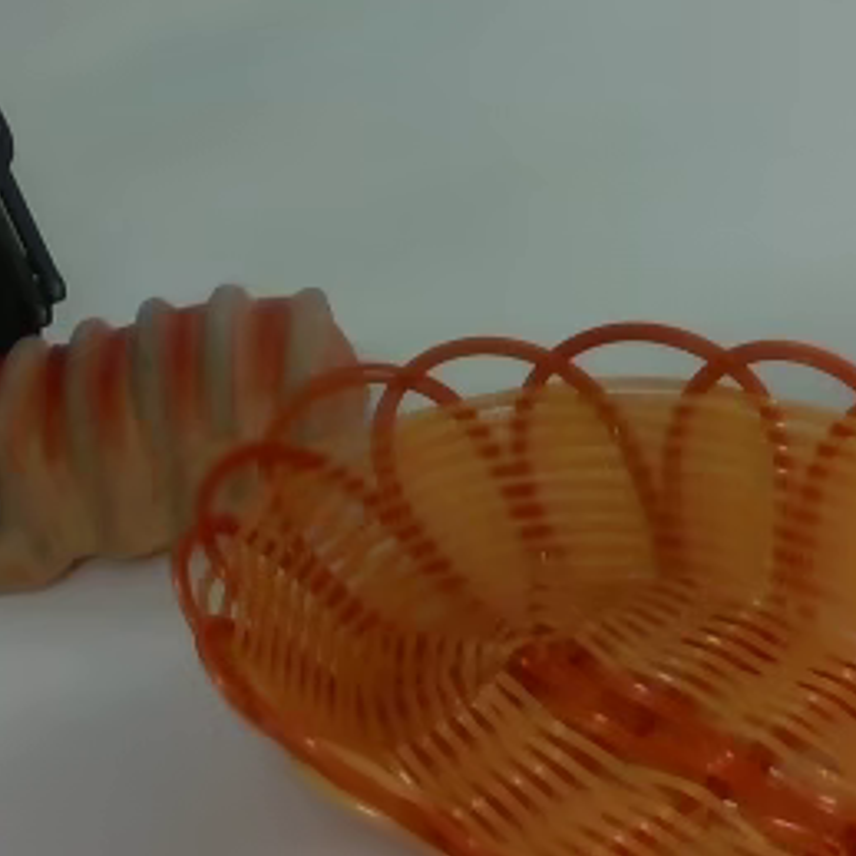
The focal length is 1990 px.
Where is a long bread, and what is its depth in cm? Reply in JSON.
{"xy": [54, 444], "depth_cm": 43.1}
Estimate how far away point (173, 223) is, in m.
0.592
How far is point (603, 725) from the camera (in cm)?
35.0
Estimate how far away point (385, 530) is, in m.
0.391
